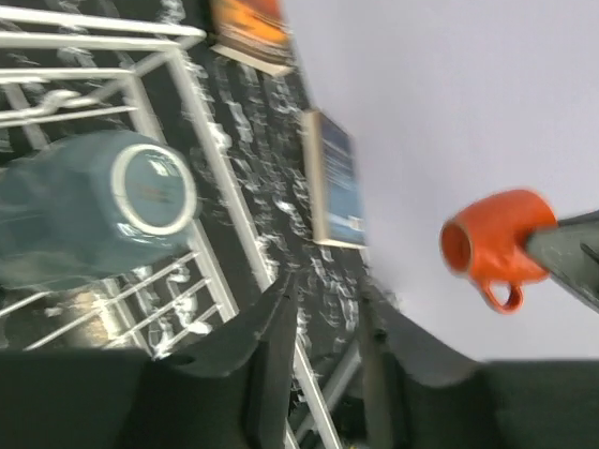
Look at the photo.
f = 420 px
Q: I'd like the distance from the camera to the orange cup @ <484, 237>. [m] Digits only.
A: 0.260
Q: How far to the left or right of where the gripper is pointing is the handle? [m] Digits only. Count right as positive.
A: 0.127
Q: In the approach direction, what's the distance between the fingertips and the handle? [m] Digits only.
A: 0.067
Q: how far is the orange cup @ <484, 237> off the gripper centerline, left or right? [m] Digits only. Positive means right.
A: 0.096
